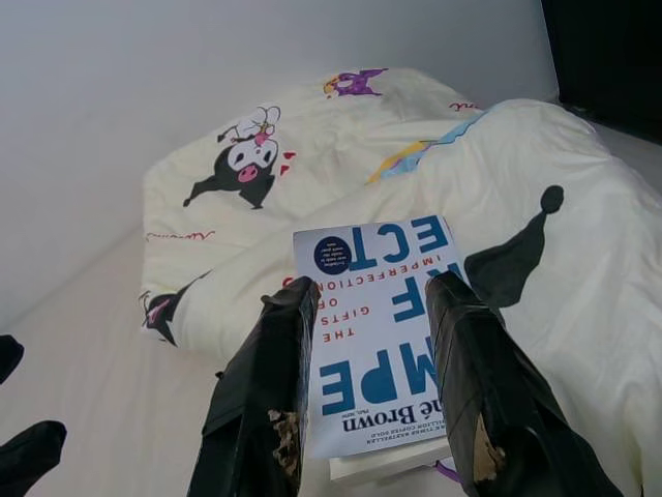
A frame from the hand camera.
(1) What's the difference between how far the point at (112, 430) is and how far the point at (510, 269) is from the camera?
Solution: About 25.4 cm
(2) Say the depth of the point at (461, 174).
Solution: About 36.2 cm
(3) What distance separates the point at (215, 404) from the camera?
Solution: About 6.9 cm
